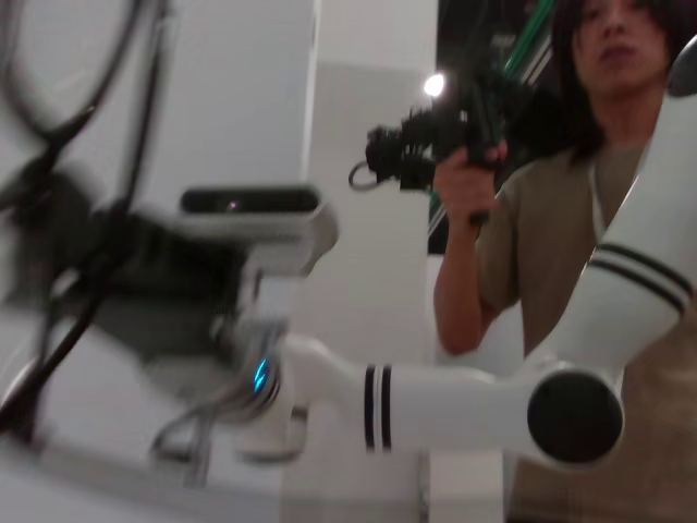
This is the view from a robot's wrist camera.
1. Using depth, how far is the spot at (104, 112) from the spot at (376, 107) in inches?
49.3
2. How far is the spot at (376, 107) from where the picture was taken in inches?
77.8
3. Could you estimate how far the spot at (78, 483) is from the camera in inches?
28.0
4. Tell me the distance from the viewpoint to the spot at (365, 329). Measure in inches.
70.9
5. Which is further into the scene, the spot at (180, 67) or the spot at (321, 301)?
spot at (321, 301)
6. Tell me how far into the scene the spot at (550, 113) sits, measured from the camera. Measure in inches.
46.1
7. how far away is the spot at (104, 112) from the camera in this shot
Measure in inches.
32.4
